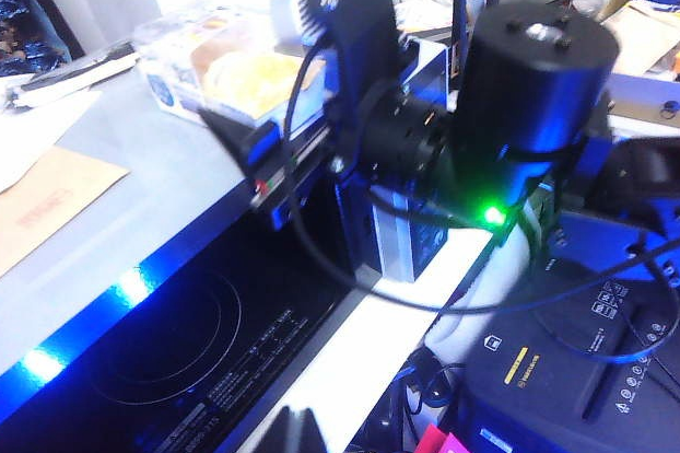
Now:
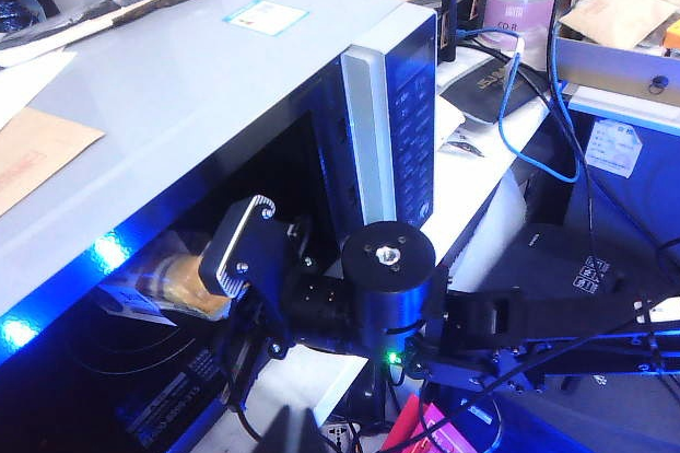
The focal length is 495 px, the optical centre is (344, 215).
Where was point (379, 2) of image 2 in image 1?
hidden
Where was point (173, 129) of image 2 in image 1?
[194, 165]
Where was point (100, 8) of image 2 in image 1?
[123, 49]
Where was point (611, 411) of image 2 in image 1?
[635, 440]
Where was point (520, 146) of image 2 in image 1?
hidden
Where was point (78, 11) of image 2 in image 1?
[102, 52]
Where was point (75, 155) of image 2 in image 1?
[102, 192]
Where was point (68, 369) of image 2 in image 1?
[89, 399]
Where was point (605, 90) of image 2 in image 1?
[616, 115]
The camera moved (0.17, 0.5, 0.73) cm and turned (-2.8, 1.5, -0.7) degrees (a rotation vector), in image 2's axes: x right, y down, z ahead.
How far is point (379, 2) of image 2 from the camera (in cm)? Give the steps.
Match in image 1: hidden, so can't triangulate
Depth by eye ≈ 41.7 cm
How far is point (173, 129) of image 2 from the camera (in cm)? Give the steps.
Match in image 1: (194, 165)
Lens distortion: small
Without the rotation = (194, 165) rotated by (2.8, -1.5, 0.7) degrees = (180, 138)
Shift in y = 138 − 129 = 9 px, too small to triangulate
Depth by eye ≈ 32.6 cm
